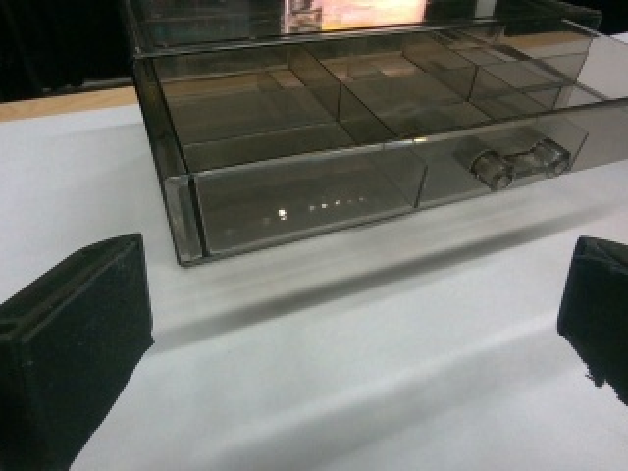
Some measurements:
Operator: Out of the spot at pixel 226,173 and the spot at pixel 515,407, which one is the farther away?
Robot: spot at pixel 515,407
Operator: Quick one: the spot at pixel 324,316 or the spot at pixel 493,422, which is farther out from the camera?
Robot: spot at pixel 324,316
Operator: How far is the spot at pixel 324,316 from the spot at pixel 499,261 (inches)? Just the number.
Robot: 4.0
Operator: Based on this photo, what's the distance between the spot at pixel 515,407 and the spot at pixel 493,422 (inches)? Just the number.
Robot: 0.5
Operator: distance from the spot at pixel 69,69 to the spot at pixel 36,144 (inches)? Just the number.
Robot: 68.8
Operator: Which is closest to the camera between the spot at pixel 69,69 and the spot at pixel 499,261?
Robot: spot at pixel 499,261
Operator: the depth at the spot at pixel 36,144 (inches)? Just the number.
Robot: 12.3
